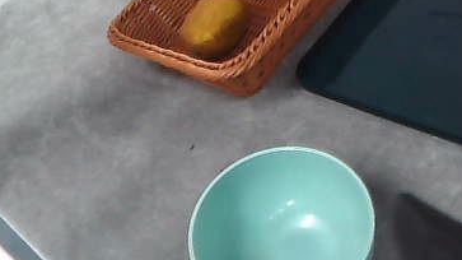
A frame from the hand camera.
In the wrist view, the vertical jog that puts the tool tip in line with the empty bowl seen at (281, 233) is 17.8 centimetres down.
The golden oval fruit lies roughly 43.0 centimetres from the fingertips.
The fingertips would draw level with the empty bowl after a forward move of 23.2 centimetres.
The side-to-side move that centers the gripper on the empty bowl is 6.9 centimetres to the right.
